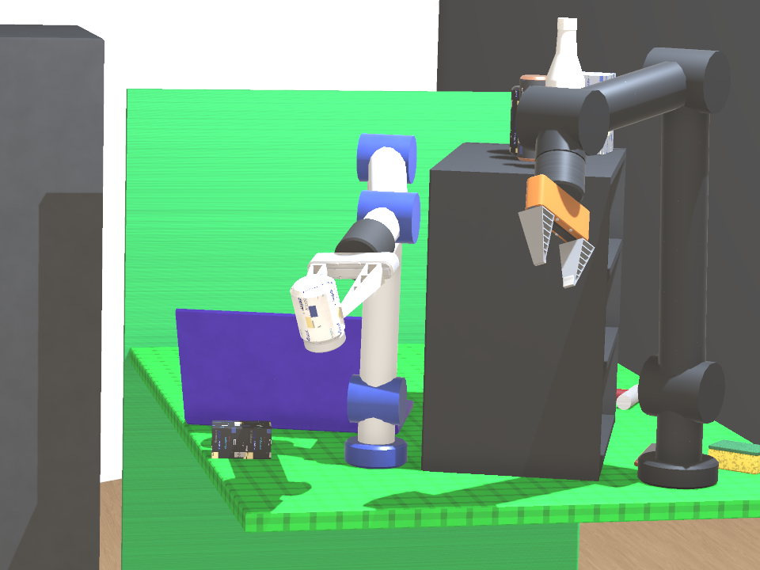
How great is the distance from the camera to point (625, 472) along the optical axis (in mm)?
3981

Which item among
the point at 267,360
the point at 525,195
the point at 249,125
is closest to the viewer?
the point at 525,195

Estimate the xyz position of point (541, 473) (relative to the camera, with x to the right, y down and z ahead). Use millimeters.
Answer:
(248, 288, 3924)

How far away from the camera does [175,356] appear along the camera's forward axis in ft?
15.959

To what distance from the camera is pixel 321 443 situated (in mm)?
4129

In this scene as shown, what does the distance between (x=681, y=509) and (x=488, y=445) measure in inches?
12.58

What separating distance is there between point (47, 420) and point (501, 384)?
1.527 m

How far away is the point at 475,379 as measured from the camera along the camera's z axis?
3.918 m

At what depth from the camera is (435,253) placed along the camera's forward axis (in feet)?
12.790

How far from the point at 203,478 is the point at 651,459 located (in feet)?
4.419

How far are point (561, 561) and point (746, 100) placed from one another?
280.9 cm

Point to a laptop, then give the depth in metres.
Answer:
(264,371), 4.173 metres

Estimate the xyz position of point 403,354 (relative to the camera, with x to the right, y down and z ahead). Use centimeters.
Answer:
(4.5, 13.4, 495.3)

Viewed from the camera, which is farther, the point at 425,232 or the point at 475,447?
the point at 425,232

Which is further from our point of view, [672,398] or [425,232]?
[425,232]

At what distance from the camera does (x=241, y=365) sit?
13.687 feet

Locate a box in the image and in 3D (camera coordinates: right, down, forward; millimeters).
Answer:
(241,439), at (-217, 241, 3998)

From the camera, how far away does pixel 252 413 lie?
4.224 meters

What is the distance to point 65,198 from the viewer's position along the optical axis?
5.111 metres
